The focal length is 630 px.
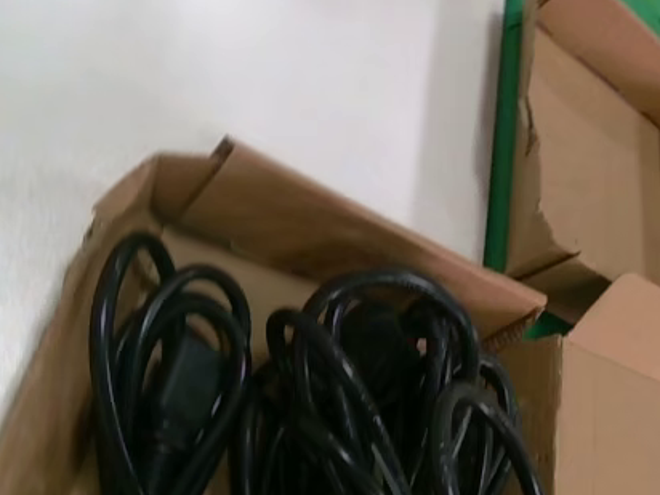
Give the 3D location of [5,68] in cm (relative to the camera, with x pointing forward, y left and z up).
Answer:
(27.4, 13.2, 7.3)

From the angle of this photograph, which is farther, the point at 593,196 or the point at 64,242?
the point at 593,196

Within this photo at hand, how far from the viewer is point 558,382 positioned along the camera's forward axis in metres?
0.297

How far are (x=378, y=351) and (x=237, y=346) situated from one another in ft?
0.192

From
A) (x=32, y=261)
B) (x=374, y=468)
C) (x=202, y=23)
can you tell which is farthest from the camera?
(x=202, y=23)

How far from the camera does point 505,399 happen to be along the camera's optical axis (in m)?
0.280

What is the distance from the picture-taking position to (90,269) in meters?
0.226

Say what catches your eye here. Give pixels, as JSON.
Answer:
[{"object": "cords", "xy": [345, 449]}]

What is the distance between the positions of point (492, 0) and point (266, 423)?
37.3cm

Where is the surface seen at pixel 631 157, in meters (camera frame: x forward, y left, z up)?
(0.495, -0.248, 0.074)

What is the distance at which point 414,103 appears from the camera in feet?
1.272

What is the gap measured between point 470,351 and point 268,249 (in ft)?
0.323

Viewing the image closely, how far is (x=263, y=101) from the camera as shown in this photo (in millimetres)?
332

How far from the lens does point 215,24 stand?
1.096ft

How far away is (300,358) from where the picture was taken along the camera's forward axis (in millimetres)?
226

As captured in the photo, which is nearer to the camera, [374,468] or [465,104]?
[374,468]

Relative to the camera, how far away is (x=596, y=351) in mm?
313

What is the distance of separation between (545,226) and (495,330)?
0.203 feet
